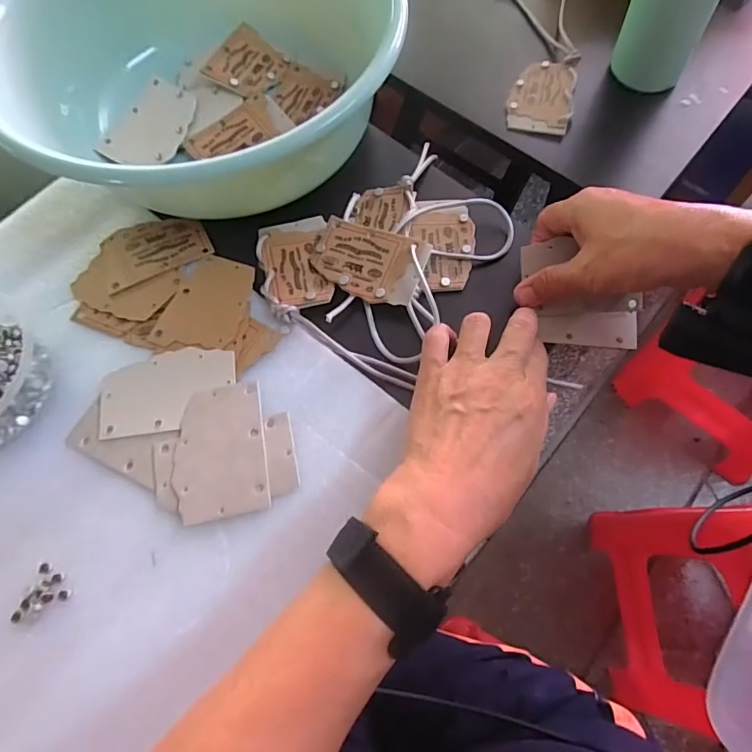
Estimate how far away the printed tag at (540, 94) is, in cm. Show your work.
Opposite edges: (543, 60), (543, 134)
True size ~ 6.8 cm
Size in the image = 134 - 60 = 74 px
Focal length ~ 470 px
Depth = focal length * true size / size in the image = 470 * 6.8 / 74 = 43.2 cm
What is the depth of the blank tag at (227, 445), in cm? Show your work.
Opposite edges: (221, 387), (221, 518)
True size ~ 8.4 cm
Size in the image = 518 - 387 = 131 px
Depth = focal length * true size / size in the image = 470 * 8.4 / 131 = 30.1 cm
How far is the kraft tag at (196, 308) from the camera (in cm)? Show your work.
Opposite edges: (160, 316), (249, 316)
True size ~ 6.5 cm
Size in the image = 249 - 160 = 89 px
Depth = focal length * true size / size in the image = 470 * 6.5 / 89 = 34.3 cm
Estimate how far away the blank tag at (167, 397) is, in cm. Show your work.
Opposite edges: (98, 399), (236, 380)
True size ~ 9.3 cm
Size in the image = sqrt((236 - 98)**2 + (399 - 380)**2) = 139 px
Depth = focal length * true size / size in the image = 470 * 9.3 / 139 = 31.4 cm
